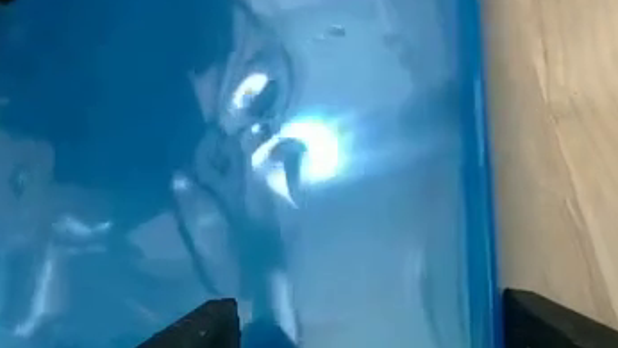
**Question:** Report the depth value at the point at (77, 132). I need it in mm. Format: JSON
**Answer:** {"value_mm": 155}

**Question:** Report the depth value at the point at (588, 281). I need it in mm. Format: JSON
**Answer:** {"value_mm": 107}

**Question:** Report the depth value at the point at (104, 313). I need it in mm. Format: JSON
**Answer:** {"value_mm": 131}

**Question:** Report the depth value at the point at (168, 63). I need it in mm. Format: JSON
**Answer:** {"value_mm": 153}

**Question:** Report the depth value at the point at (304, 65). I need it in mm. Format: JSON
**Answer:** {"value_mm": 136}

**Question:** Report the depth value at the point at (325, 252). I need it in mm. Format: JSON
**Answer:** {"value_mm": 117}

